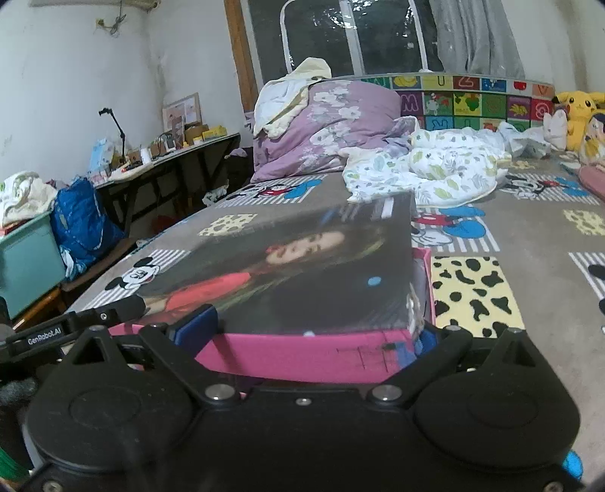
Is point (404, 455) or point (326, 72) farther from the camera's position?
point (326, 72)

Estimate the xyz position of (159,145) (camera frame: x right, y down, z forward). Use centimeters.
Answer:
(-101.4, -69.5, 170.8)

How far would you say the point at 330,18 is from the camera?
4.098 feet

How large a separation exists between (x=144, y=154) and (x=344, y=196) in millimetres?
1047

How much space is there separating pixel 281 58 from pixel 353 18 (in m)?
0.515

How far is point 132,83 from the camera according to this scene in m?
1.520

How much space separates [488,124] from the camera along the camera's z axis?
1261 millimetres

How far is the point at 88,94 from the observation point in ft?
3.901

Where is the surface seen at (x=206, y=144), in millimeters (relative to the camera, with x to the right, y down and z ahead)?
(-588, -601, 1549)

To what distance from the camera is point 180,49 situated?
159.6 cm

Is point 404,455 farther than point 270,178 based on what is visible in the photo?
No

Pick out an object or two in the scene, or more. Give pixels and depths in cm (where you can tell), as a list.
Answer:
- glossy dark photo cover [303,273]
- purple floral quilt [333,125]: 109.3 cm
- cluttered desk [166,159]: 127.3 cm

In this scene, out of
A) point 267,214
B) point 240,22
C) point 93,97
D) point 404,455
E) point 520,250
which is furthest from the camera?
point 240,22

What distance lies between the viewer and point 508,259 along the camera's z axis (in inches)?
15.87

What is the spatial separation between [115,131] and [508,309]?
2076 millimetres

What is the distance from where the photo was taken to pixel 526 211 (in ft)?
1.777

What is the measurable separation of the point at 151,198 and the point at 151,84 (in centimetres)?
92.3

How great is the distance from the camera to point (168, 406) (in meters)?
0.047
